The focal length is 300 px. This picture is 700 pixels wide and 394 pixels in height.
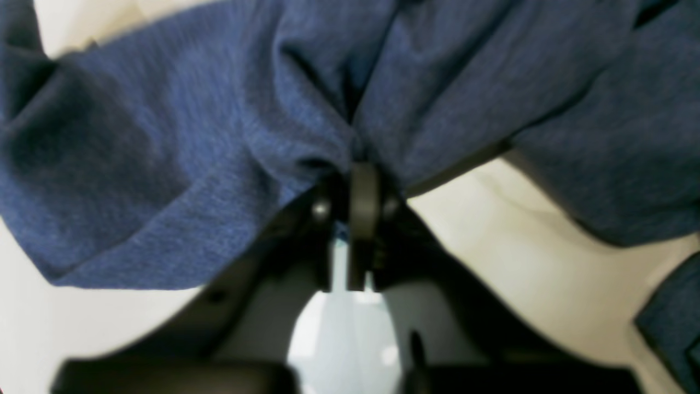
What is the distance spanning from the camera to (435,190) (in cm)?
14.7

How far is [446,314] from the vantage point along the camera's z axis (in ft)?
0.20

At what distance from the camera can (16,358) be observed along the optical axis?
230 mm

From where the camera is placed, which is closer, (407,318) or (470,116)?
(407,318)

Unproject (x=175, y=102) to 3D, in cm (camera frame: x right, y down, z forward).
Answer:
(-9.3, -5.0, 15.2)

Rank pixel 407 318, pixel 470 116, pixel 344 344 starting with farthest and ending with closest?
pixel 344 344 → pixel 470 116 → pixel 407 318

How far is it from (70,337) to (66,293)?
0.107 feet

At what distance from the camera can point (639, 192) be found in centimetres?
11.2

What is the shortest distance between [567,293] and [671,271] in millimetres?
41

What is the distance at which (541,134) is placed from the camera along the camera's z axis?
120mm

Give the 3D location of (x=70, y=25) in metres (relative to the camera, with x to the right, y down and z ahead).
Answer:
(-0.196, -0.120, 0.200)

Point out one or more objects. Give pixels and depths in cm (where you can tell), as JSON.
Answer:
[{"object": "t-shirt", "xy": [181, 153]}, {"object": "table", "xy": [525, 256], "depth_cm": 13.6}]

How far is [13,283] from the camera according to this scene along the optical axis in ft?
0.74

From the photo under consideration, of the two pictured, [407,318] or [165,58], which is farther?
[165,58]

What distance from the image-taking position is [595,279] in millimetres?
129

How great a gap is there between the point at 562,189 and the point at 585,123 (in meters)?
0.03

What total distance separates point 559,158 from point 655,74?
4.8 centimetres

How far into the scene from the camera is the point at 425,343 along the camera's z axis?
0.07 m
